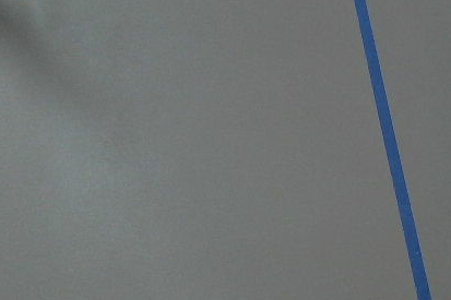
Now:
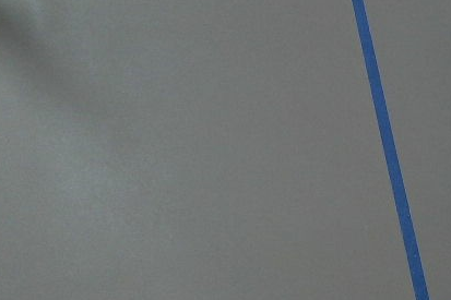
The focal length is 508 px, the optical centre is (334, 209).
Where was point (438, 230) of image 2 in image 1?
[439, 227]
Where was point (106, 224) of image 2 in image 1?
[106, 220]
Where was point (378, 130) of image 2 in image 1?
[379, 127]
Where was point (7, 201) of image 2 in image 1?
[6, 197]
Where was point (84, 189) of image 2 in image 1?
[84, 185]
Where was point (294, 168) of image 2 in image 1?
[295, 165]
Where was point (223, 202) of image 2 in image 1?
[223, 199]
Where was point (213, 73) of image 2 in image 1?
[214, 70]
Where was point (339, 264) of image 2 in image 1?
[339, 261]
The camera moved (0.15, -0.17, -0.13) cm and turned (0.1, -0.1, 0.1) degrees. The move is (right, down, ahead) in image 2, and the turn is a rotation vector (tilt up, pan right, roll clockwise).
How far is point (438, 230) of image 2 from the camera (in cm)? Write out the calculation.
In image 1: (439, 227)
Lens distortion: small
Without the rotation = (439, 227) rotated by (-0.1, 0.1, -0.1) degrees = (440, 228)
Shift in x = 440 - 438 = 2 px, too small to triangulate
Depth: about 39.9 cm
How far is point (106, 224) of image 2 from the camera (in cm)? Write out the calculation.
In image 1: (106, 220)
Lens distortion: small
Without the rotation = (106, 220) rotated by (-0.1, 0.1, -0.1) degrees = (107, 221)
Shift in y = 221 - 224 = -3 px, too small to triangulate
Depth: about 43.3 cm
